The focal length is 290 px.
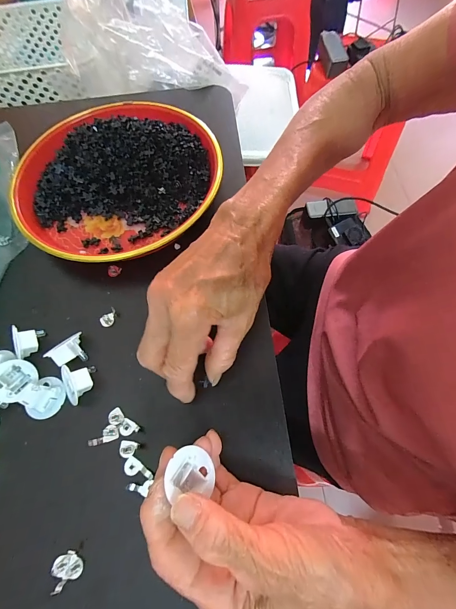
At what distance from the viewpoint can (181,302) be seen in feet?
0.568

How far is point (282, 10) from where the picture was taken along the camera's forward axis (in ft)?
3.719

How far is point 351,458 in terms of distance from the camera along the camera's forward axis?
341 mm

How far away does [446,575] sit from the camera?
190 millimetres

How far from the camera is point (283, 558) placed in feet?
0.468

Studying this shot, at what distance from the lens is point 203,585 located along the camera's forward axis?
151 millimetres

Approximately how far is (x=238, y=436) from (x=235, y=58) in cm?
181.4

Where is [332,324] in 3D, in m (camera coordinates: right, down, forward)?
(0.143, 0.027, 0.403)

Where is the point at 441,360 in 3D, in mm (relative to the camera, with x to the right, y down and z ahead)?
(157, 41, 217)

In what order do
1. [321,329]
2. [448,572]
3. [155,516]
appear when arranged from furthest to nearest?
[321,329] → [448,572] → [155,516]

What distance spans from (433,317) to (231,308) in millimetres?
163

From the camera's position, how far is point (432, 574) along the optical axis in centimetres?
18.5

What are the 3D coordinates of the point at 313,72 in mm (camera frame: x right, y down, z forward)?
(265, -717, 889)

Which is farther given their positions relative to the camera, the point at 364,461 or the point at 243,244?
the point at 364,461

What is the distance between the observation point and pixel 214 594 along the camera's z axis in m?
0.150

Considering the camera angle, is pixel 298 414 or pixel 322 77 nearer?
pixel 298 414

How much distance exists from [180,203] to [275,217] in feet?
0.471

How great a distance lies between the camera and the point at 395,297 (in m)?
0.290

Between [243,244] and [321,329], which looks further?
[321,329]

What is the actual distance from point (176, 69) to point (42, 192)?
0.800ft

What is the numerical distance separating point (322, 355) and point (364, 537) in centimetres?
23.4

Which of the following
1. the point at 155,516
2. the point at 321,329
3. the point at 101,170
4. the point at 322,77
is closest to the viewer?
the point at 155,516

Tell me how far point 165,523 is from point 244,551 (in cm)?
4.6
